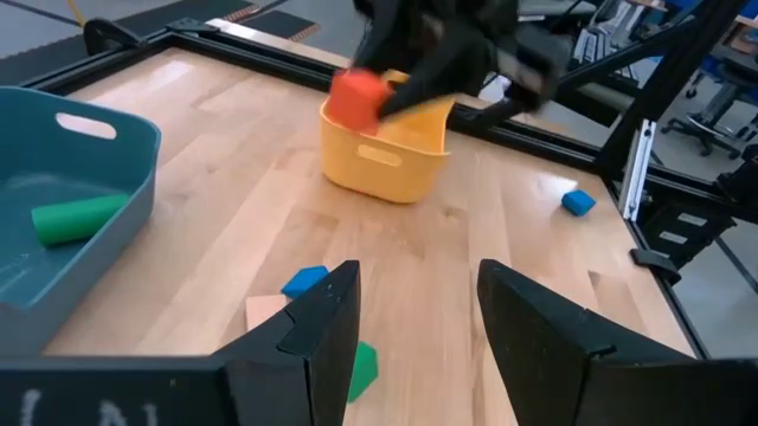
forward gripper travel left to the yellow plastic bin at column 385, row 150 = 281 mm
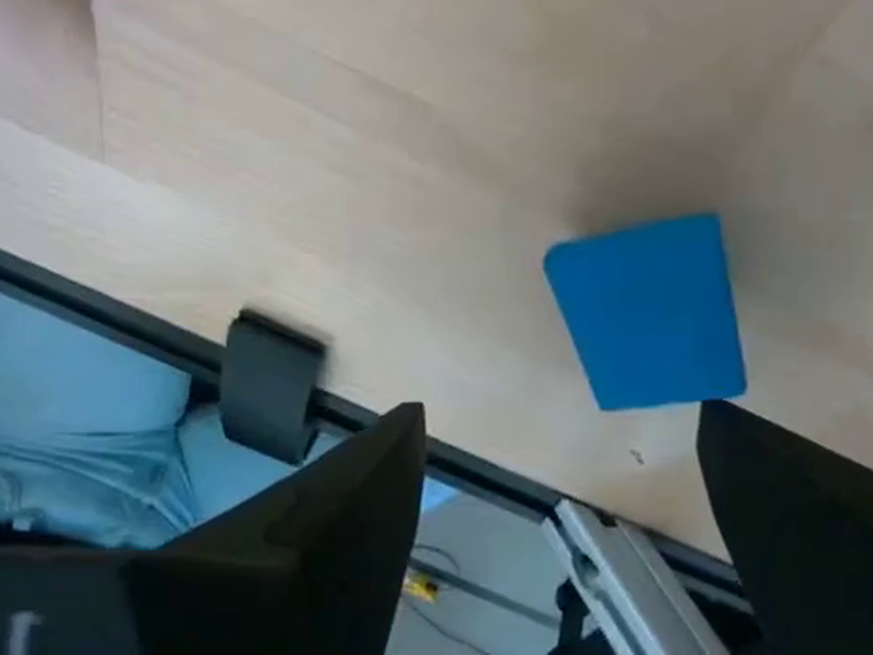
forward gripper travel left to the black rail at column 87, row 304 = 71 mm
